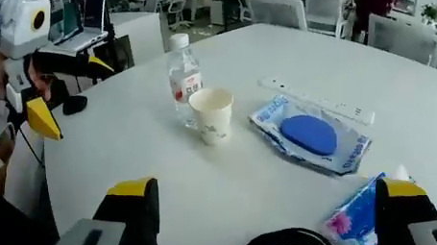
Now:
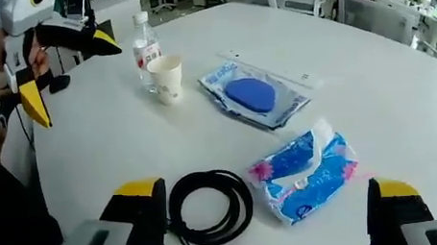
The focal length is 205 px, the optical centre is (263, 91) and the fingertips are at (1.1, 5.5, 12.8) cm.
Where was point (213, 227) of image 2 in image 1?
out of view
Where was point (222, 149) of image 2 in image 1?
[288, 200]
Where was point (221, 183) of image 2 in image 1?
[296, 241]
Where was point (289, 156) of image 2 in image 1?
[364, 204]
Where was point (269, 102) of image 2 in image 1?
[331, 143]
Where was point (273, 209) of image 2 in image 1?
out of view
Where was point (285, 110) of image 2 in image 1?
[351, 152]
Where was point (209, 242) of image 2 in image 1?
out of view
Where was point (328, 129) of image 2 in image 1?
[406, 175]
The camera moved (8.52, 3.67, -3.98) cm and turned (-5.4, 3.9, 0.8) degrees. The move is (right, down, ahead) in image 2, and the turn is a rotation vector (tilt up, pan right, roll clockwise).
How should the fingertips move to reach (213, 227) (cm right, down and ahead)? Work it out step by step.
Match in image 1: out of view, so can't triangulate
Depth by eye ≈ 20.1 cm
Right of the camera ≈ -6.0 cm
Down from the camera ≈ 16.3 cm
Offset = (right, down, depth) - fingertips = (-6.0, 16.3, 20.1) - (1.1, 5.5, 12.8) = (-7.1, 10.8, 7.3) cm
If I closed now, would that point be between the fingertips? no
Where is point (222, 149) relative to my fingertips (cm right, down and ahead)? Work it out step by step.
Match in image 1: (288, 200)
Lens distortion: too large to triangulate
Depth by eye ≈ 31.0 cm
Right of the camera ≈ -6.5 cm
Down from the camera ≈ 9.2 cm
Offset = (right, down, depth) - fingertips = (-6.5, 9.2, 31.0) - (1.1, 5.5, 12.8) = (-7.6, 3.7, 18.2) cm
If I closed now, would that point be between the fingertips? no
